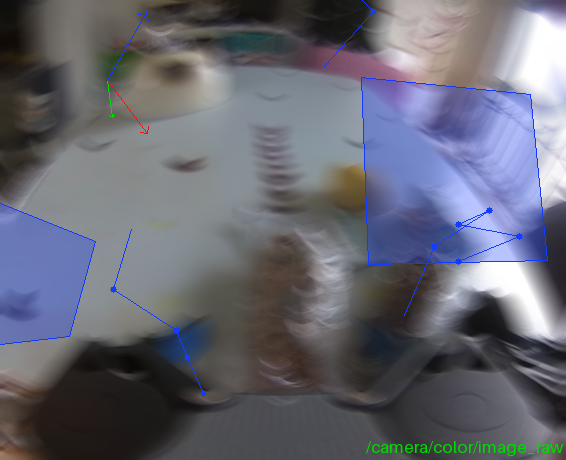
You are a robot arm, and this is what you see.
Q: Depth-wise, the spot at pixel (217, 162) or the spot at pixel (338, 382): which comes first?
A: spot at pixel (338, 382)
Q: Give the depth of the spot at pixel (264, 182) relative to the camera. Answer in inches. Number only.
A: 10.1
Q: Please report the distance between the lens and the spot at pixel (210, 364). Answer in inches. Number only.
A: 5.6
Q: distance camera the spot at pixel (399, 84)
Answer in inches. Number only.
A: 50.2
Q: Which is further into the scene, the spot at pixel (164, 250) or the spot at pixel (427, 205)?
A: spot at pixel (427, 205)
